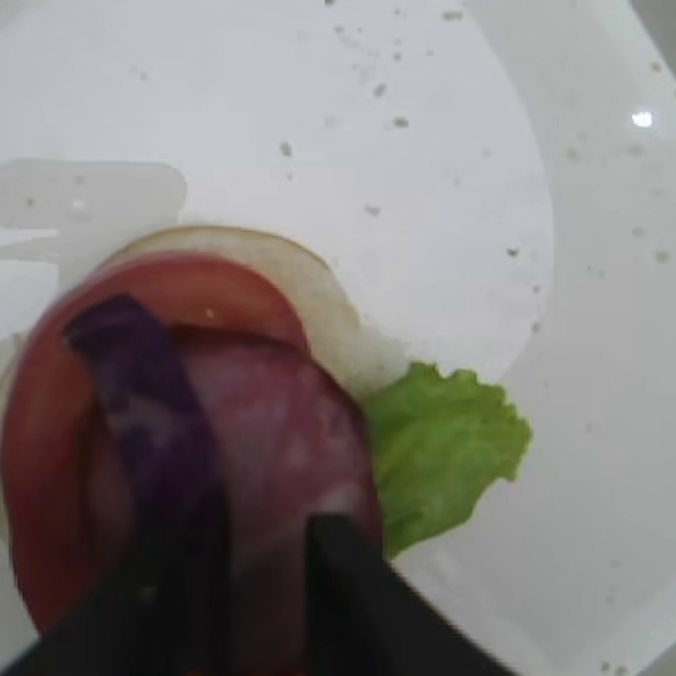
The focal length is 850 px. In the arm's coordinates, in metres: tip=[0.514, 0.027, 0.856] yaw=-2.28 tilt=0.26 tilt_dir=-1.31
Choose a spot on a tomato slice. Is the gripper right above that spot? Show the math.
Tomato slice: pixel (193, 289)
Where the gripper would land: (227, 523)
Offset right in the image ≈ -0.004 m
Offset up in the image ≈ 0.039 m
Image right, in the arm's axes = (cos(yaw), sin(yaw)) = (cos(-2.28), sin(-2.28)) = (-0.651, -0.759)
Image up, in the arm's axes = (-sin(yaw), cos(yaw)) = (0.759, -0.651)
Move = offset right × image right + offset up × image up = -0.004 × (-0.651, -0.759) + 0.039 × (0.759, -0.651) = (0.032, -0.022) m
Target = tip + move = (0.514, 0.027) + (0.032, -0.022) = (0.546, 0.005) m
Length of the move = √(0.032² + (-0.022)²) = 0.039 m
Lined up (within 0.02 m)? 0.039 ≥ 0.02, so no
